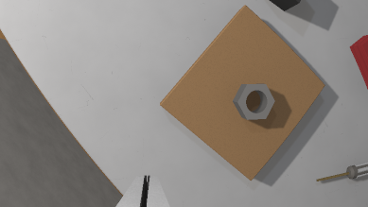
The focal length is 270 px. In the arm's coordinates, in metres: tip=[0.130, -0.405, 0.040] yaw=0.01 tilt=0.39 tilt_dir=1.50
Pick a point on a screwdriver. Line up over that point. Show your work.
Screwdriver: at (356, 171)
Going straight down, the gripper lands at: (152, 132)
Error right in the picture ≈ 0.247 m
Error up in the picture ≈ -0.053 m
Picture right, in the arm's axes = (cos(yaw), sin(yaw)) = (cos(0.01), sin(0.01)) = (1.000, 0.010)
Picture up, in the arm's axes = (-sin(yaw), cos(yaw)) = (-0.010, 1.000)
Move = error right · picture right + error up · picture up = 0.247 · (1.000, 0.010) + (-0.053) · (-0.010, 1.000) = (0.248, -0.051) m
Goal = tip + move = (0.130, -0.405) + (0.248, -0.051) = (0.378, -0.456) m
Distance to move = √(0.248² + (-0.051)²) = 0.253 m
Lined up to begin with (within 0.02 m)? 0.253 ≥ 0.02, so no
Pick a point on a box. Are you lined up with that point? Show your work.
Box: at (221, 82)
Going straight down, the gripper lands at: (152, 132)
Error right in the picture ≈ 0.065 m
Error up in the picture ≈ 0.051 m
Picture right, in the arm's axes = (cos(yaw), sin(yaw)) = (cos(0.01), sin(0.01)) = (1.000, 0.010)
Picture up, in the arm's axes = (-sin(yaw), cos(yaw)) = (-0.010, 1.000)
Move = error right · picture right + error up · picture up = 0.065 · (1.000, 0.010) + 0.051 · (-0.010, 1.000) = (0.064, 0.052) m
Goal = tip + move = (0.130, -0.405) + (0.064, 0.052) = (0.194, -0.353) m
Distance to move = √(0.064² + 0.052²) = 0.082 m
Lined up (within 0.02 m)? 0.082 ≥ 0.02, so no
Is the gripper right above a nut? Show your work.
Nut: at (263, 105)
Going straight down, the gripper lands at: (152, 132)
Error right in the picture ≈ 0.103 m
Error up in the picture ≈ 0.030 m
Picture right, in the arm's axes = (cos(yaw), sin(yaw)) = (cos(0.01), sin(0.01)) = (1.000, 0.010)
Picture up, in the arm's axes = (-sin(yaw), cos(yaw)) = (-0.010, 1.000)
Move = error right · picture right + error up · picture up = 0.103 · (1.000, 0.010) + 0.030 · (-0.010, 1.000) = (0.103, 0.031) m
Goal = tip + move = (0.130, -0.405) + (0.103, 0.031) = (0.233, -0.374) m
Distance to move = √(0.103² + 0.031²) = 0.108 m
Lined up (within 0.02 m)? 0.108 ≥ 0.02, so no
